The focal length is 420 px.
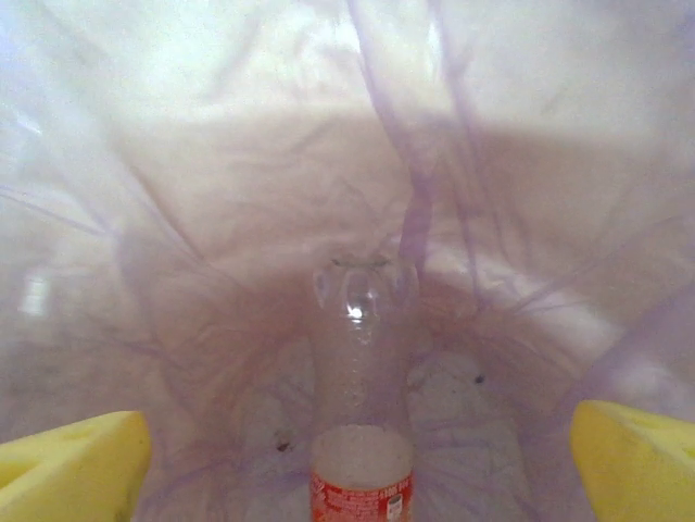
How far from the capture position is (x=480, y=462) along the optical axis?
313mm

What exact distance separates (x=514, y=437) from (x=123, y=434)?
30.4 centimetres

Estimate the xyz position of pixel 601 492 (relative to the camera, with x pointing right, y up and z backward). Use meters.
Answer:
(0.050, -0.046, -0.084)

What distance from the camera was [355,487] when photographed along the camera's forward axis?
0.688 feet

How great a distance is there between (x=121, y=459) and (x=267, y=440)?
0.859ft

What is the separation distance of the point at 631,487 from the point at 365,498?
162 mm

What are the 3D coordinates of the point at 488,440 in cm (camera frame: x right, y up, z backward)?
(10.4, -13.6, -31.8)

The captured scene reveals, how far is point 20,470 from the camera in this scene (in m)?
0.071

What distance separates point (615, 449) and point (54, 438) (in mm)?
105

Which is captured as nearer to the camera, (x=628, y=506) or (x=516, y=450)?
(x=628, y=506)

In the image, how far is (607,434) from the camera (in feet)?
0.265

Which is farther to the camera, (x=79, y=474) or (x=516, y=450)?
(x=516, y=450)

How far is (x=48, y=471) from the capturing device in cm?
6.7

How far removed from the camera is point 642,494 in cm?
7.2

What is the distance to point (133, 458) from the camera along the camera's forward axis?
89mm

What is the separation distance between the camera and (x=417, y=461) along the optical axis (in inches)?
12.48
